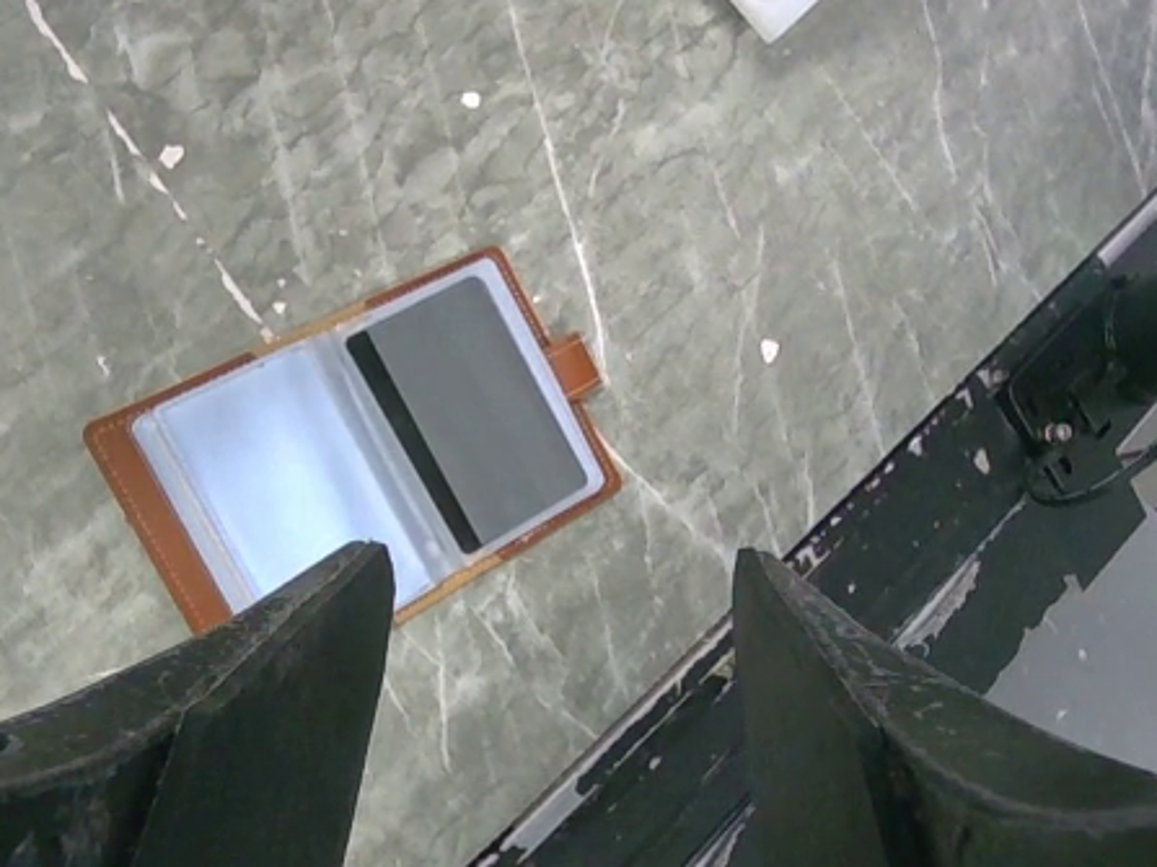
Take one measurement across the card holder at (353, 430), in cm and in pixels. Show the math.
Physical size: about 16.7 cm
Edge pixels: (154, 563), (593, 364)
Size in the image = sqrt((593 - 154)^2 + (563 - 364)^2) = 482 px
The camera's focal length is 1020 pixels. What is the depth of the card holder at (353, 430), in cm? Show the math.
Depth = focal length * physical size / size in the image = 1020 * 16.7 / 482 = 35.3 cm
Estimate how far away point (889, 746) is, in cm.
8.1
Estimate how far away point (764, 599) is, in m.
0.13
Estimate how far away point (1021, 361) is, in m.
0.50
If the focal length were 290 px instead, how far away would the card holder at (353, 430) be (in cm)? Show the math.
Depth = focal length * physical size / size in the image = 290 * 16.7 / 482 = 10.0 cm
